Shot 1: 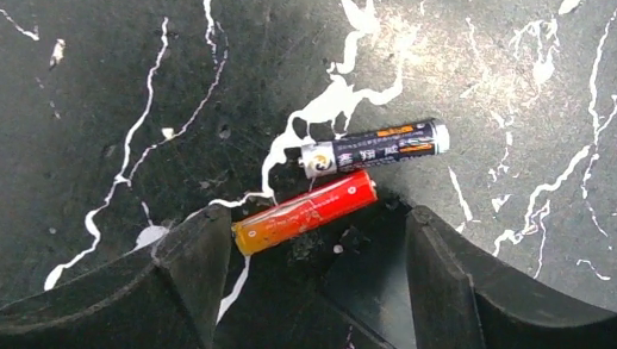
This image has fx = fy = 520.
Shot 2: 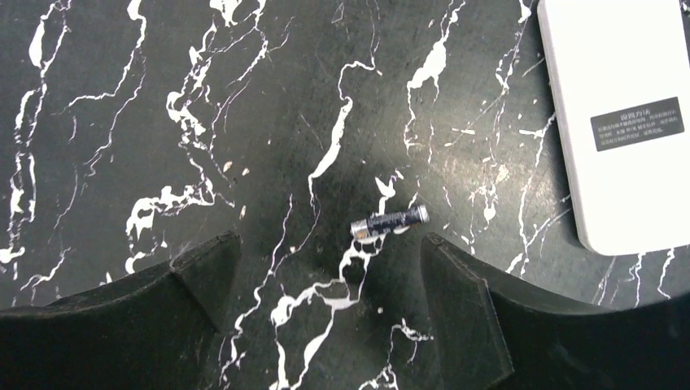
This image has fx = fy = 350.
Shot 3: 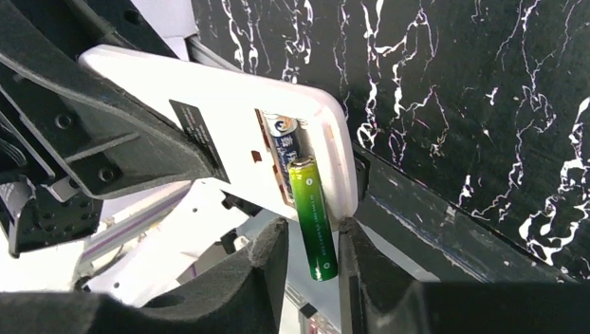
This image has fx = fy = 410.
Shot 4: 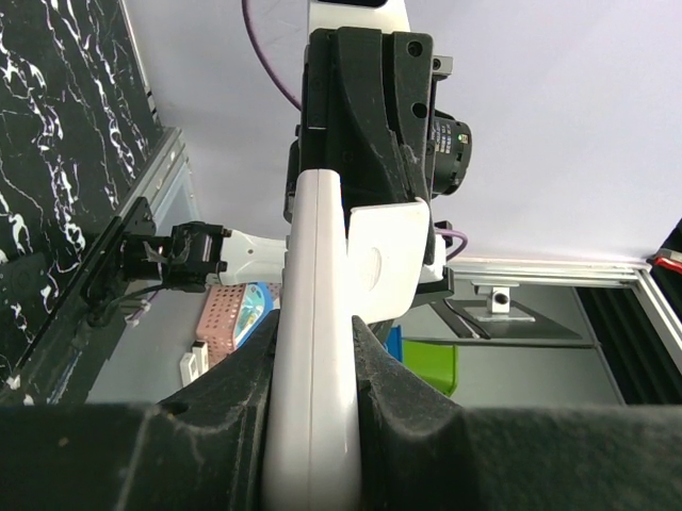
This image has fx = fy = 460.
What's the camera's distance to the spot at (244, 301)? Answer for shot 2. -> 8.4 in
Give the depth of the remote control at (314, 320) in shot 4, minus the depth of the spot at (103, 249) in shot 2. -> -4.9 in
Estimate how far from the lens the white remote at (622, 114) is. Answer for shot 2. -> 6.3 in
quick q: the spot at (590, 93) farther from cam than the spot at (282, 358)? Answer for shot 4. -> yes
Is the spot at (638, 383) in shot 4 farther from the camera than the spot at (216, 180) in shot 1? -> yes
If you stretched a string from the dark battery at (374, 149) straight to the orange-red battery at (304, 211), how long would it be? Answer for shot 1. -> 1.0 in
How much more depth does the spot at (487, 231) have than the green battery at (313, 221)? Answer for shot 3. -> 10.2 in
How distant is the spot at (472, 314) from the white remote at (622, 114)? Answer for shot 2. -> 5.4 in
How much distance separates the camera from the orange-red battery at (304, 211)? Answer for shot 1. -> 5.8 in
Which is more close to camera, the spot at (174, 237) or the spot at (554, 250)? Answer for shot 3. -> the spot at (554, 250)
